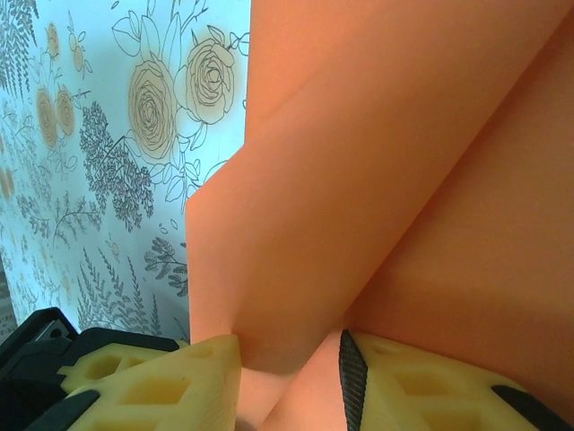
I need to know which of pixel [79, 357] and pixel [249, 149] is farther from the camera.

Pixel [79, 357], I'd say.

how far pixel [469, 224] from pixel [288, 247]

Estimated: 38 mm.

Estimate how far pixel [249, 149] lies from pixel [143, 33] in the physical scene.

Straight line: 91 mm.

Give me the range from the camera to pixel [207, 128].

It's 118 mm away.

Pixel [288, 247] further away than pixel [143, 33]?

no

